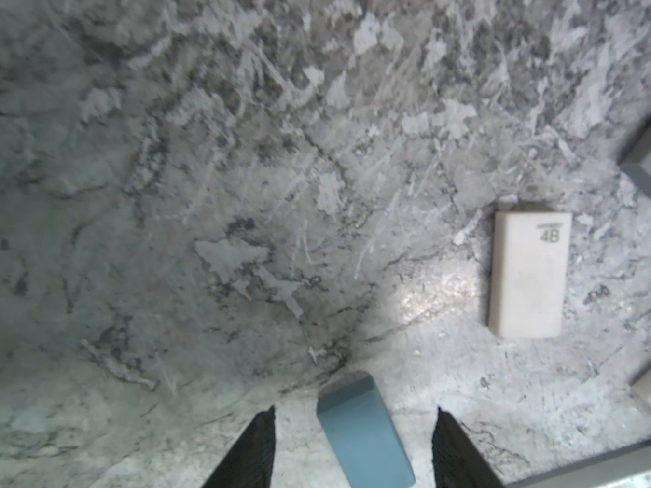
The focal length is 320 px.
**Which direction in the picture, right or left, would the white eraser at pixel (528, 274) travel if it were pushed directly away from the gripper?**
Right.

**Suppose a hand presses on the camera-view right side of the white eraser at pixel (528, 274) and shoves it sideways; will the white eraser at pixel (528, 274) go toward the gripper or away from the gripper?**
Toward the gripper.

